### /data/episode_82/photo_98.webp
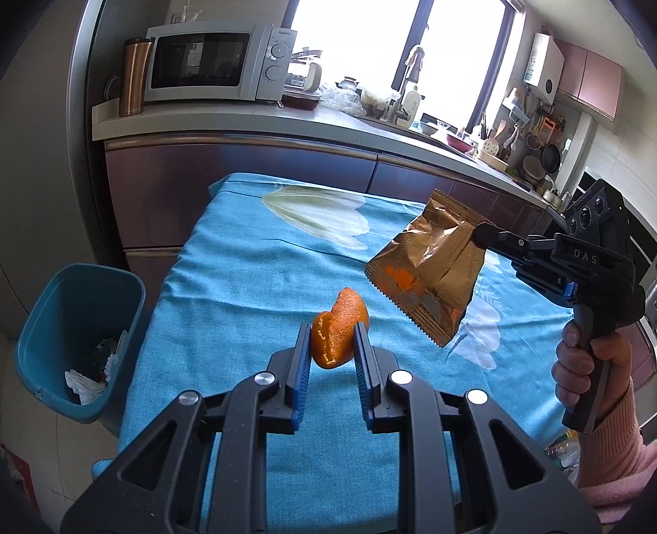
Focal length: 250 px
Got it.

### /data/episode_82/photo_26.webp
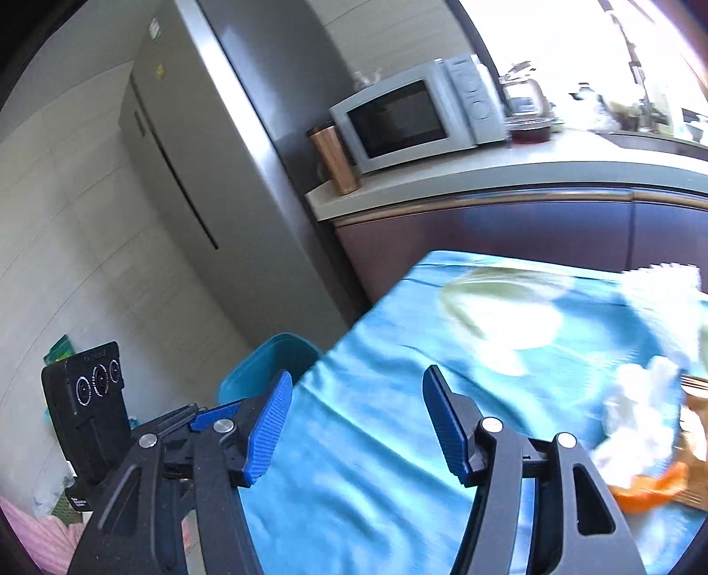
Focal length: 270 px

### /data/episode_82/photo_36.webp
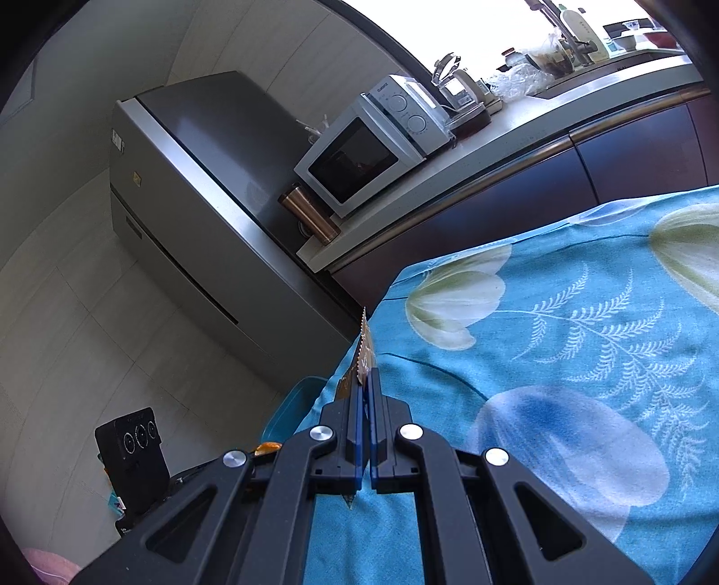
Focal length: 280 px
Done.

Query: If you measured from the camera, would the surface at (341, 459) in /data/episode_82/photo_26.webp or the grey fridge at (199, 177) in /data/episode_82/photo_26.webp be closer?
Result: surface at (341, 459) in /data/episode_82/photo_26.webp
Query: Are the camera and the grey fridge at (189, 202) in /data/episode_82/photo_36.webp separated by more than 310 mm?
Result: yes
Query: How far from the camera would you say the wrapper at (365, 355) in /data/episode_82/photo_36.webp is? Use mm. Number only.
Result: 129
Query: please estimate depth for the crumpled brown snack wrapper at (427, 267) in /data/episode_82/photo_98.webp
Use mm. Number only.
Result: 162
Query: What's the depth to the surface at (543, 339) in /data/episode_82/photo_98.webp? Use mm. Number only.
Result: 274
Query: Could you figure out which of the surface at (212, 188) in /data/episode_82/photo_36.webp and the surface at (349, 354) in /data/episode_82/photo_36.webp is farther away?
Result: surface at (212, 188) in /data/episode_82/photo_36.webp
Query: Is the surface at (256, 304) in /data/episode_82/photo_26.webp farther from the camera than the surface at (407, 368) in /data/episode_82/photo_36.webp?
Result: yes
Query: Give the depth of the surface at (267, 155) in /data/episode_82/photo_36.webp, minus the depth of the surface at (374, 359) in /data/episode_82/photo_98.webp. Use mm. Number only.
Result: 743
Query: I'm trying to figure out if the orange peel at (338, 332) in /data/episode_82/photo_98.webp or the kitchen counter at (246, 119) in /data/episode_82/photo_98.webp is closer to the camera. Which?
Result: orange peel
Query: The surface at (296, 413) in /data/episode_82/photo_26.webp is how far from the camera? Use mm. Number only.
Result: 267
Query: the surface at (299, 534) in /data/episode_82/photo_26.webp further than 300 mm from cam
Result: no
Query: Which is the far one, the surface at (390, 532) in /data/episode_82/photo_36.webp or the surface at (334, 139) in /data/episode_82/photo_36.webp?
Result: surface at (334, 139) in /data/episode_82/photo_36.webp
